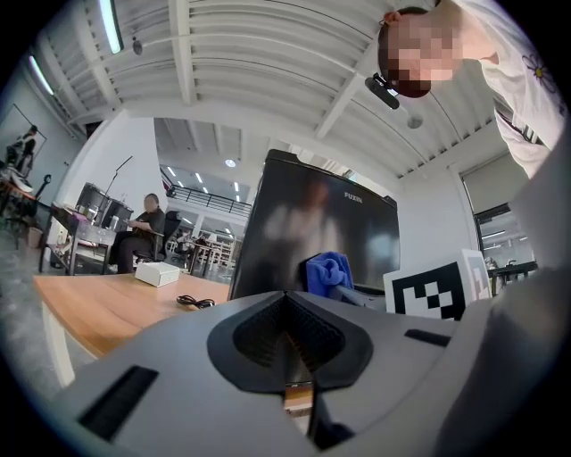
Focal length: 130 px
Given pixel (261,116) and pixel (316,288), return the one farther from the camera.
Pixel (261,116)

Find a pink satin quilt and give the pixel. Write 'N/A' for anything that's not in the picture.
N/A

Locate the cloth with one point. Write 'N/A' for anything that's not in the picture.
(329,270)

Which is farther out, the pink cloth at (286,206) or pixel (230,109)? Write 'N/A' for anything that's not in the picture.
N/A

